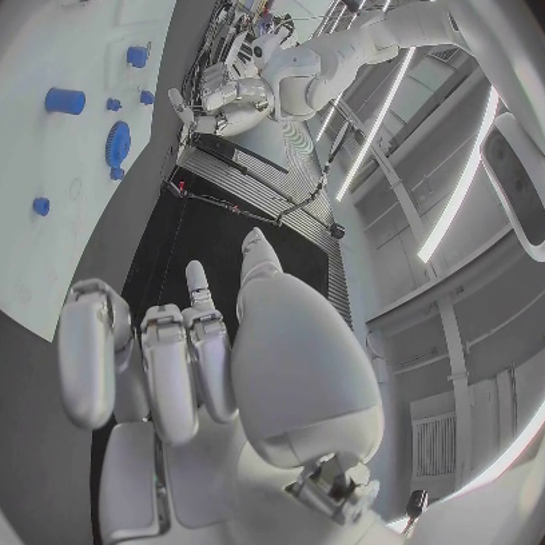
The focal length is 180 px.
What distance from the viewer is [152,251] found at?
0.815 m

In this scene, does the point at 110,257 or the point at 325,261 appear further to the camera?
the point at 325,261

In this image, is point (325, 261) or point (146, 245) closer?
point (146, 245)

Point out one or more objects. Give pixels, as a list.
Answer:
- board [20, 233]
- ring [118, 146]

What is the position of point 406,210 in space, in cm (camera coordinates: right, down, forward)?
(182.5, -68.8, 204.0)

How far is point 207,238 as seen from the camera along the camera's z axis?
0.982 m

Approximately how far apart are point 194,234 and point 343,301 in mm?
1347

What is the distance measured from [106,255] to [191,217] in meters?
0.762

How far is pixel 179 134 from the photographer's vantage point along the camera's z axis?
59.3 centimetres

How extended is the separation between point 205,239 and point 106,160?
818mm

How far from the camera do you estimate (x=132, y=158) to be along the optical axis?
0.887 ft

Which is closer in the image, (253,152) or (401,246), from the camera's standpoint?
(253,152)

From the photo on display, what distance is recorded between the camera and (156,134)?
36.7cm

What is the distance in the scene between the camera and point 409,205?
79.63 inches

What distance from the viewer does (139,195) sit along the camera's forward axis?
15.67 inches

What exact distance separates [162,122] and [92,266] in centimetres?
35.4

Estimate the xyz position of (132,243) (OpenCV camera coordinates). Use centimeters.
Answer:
(-42.9, -7.8, 45.1)

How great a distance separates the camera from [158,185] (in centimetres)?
55.5
